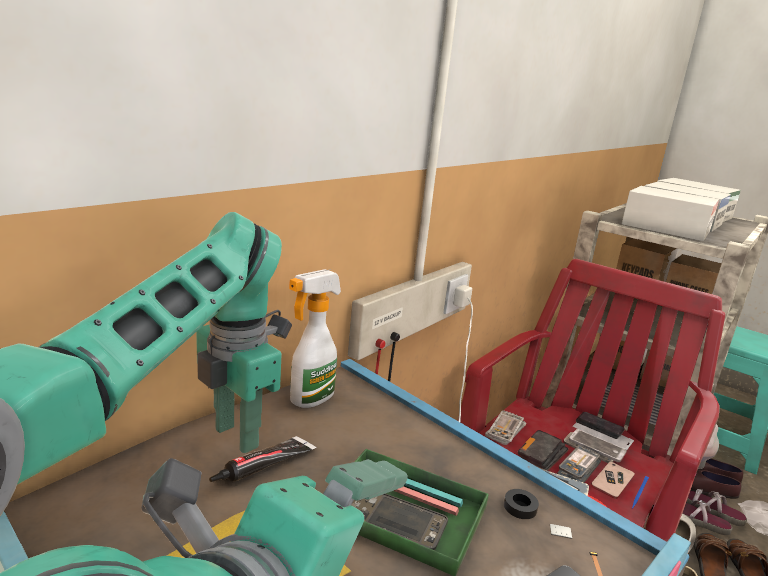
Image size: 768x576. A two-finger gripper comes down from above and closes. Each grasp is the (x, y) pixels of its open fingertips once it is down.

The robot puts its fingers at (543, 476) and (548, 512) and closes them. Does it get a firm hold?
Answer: No

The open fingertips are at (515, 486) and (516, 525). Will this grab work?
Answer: Yes

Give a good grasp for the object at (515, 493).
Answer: [[496, 498], [545, 514]]

